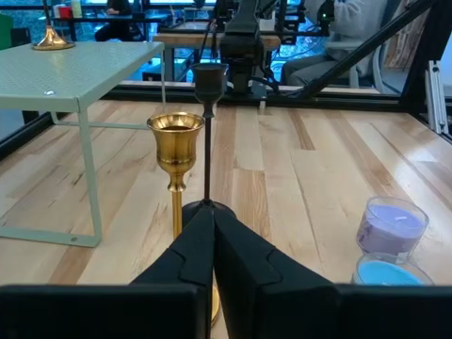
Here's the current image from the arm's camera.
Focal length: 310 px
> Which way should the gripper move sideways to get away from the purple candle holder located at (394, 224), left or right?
left
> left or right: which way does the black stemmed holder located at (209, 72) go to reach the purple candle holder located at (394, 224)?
right
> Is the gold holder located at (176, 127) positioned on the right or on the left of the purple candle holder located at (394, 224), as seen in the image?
left
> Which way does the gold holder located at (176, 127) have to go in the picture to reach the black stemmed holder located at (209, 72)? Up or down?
up
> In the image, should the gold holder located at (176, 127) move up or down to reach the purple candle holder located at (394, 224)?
down
